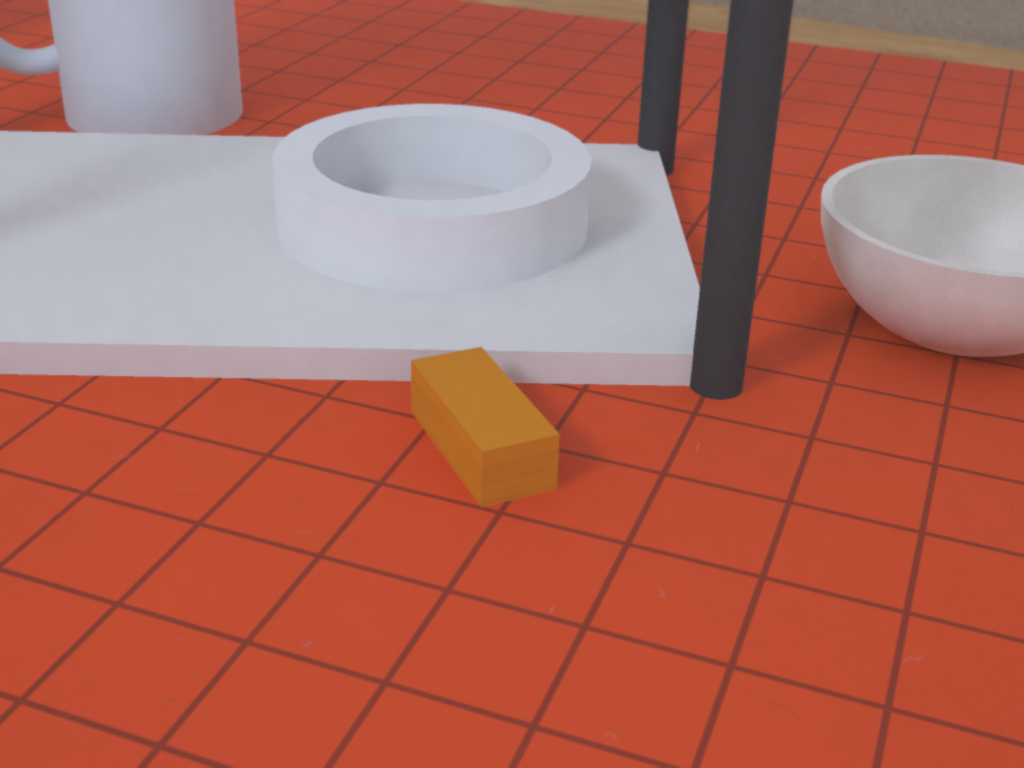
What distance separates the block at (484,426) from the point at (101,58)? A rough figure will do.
About 28 cm.

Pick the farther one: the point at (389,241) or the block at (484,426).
The point at (389,241).

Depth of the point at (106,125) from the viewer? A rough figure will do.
About 52 cm.

